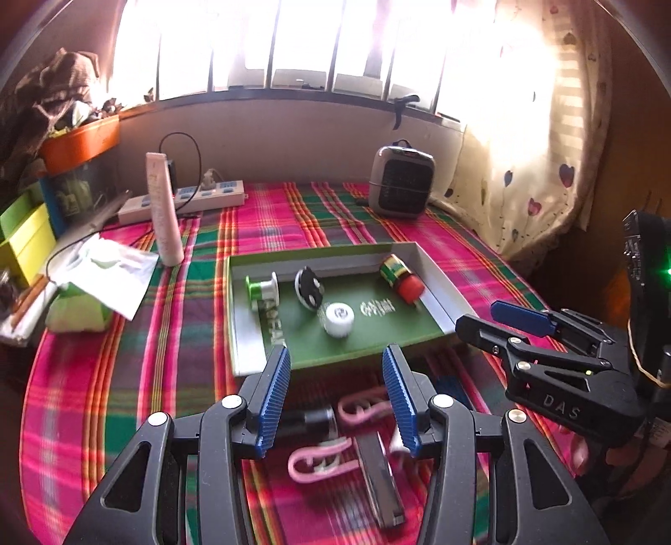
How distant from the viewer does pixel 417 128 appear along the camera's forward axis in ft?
1.80

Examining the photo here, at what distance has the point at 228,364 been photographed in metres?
0.21

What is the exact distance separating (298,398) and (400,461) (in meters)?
0.10

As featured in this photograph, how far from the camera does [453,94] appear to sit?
50.5 centimetres

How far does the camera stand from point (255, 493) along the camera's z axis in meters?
0.13

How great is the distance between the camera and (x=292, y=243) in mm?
359

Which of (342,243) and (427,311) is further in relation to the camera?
(342,243)

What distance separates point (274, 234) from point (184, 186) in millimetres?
357

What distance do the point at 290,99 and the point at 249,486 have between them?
2.132 feet

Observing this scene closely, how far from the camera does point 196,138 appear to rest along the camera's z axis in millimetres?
465

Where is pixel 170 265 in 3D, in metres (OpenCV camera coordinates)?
(-0.215, -0.026, 0.287)

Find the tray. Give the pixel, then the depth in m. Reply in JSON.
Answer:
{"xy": [245, 336], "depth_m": 0.230}

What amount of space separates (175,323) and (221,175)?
44.3cm

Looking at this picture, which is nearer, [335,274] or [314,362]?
[314,362]

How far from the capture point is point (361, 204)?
501 millimetres

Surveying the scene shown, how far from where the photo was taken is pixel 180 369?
192mm

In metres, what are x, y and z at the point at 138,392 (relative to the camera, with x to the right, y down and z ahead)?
(-0.173, 0.094, 0.164)

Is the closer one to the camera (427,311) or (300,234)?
(427,311)
